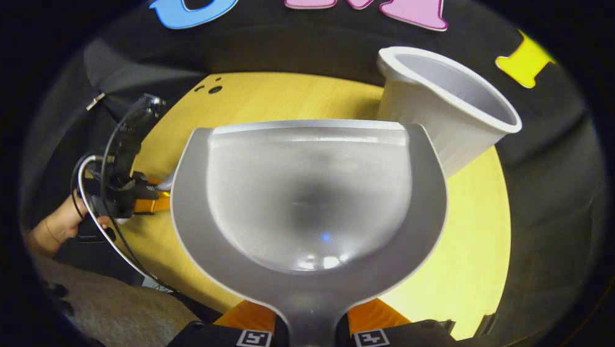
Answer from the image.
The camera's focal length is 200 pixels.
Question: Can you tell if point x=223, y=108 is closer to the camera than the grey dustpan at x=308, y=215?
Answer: No

